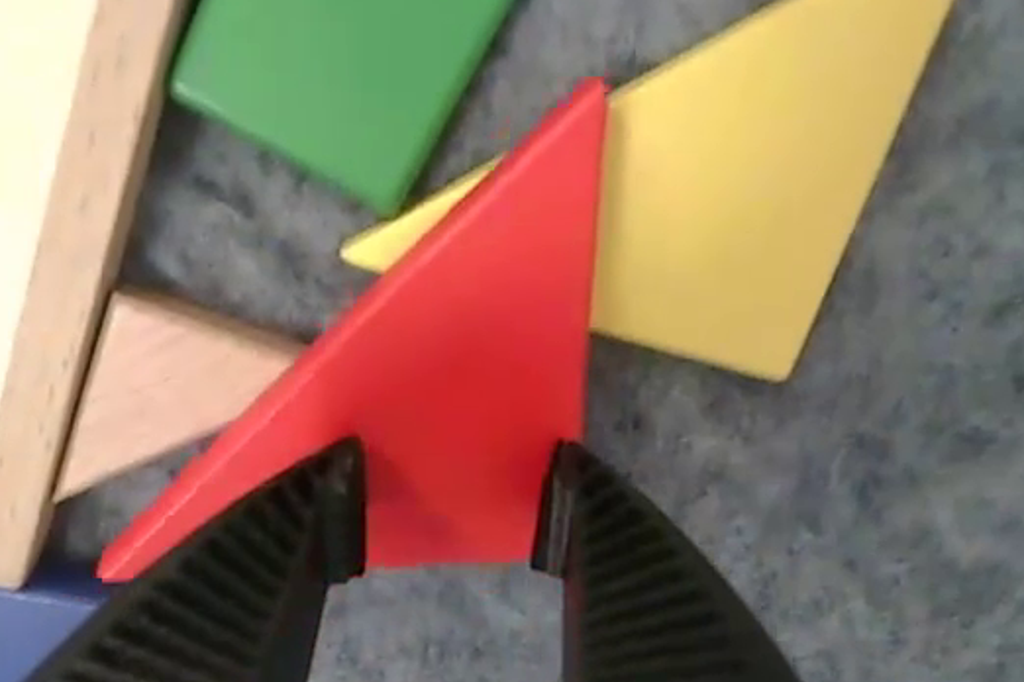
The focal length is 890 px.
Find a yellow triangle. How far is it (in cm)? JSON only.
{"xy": [750, 191], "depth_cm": 12.6}
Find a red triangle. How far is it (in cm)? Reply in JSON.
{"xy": [465, 330], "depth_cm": 12.4}
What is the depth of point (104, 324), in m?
0.130
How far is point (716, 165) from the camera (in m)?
0.125
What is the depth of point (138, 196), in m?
0.131
